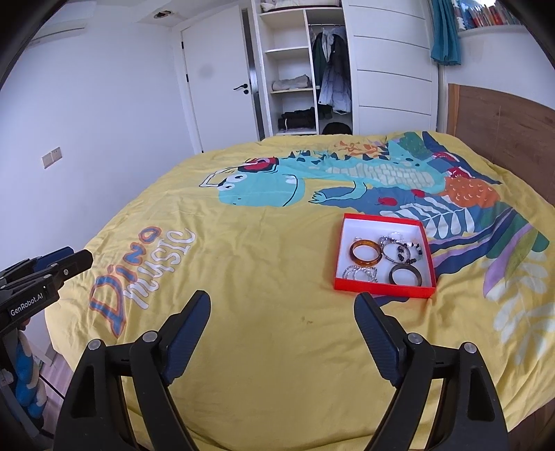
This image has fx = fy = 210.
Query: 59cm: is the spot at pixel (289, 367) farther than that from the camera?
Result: Nope
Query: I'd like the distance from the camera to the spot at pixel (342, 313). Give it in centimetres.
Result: Looks like 34.3cm.
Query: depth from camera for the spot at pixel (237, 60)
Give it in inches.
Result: 59.7in, roughly.
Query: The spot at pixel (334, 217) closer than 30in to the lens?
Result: Yep
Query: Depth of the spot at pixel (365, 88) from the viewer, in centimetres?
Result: Roughly 121.6cm from the viewpoint.
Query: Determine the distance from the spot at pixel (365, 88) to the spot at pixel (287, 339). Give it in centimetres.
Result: Around 165.5cm.
